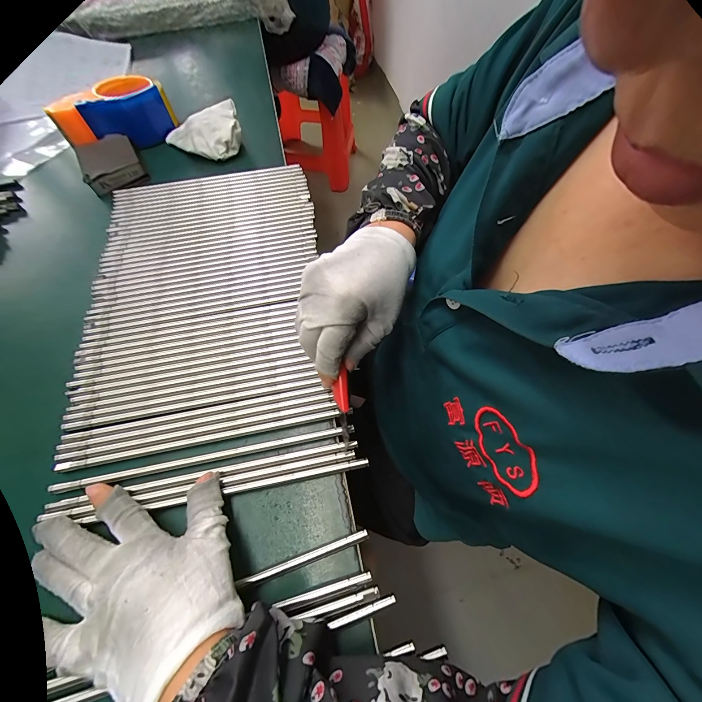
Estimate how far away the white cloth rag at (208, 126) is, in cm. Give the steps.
Opposite edges: (165, 138), (241, 138)
Physical span ≈ 10.7 cm
Apparent span = 241 − 165 = 76 px
Focal length ≈ 300 px
Distance from the camera = focal length × physical span ÷ apparent span = 300 × 10.7 ÷ 76 = 42.2 cm
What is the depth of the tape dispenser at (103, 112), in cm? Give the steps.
Opposite edges: (45, 111), (173, 111)
Physical span ≈ 18.3 cm
Apparent span = 173 − 45 = 128 px
Distance from the camera = focal length × physical span ÷ apparent span = 300 × 18.3 ÷ 128 = 42.9 cm
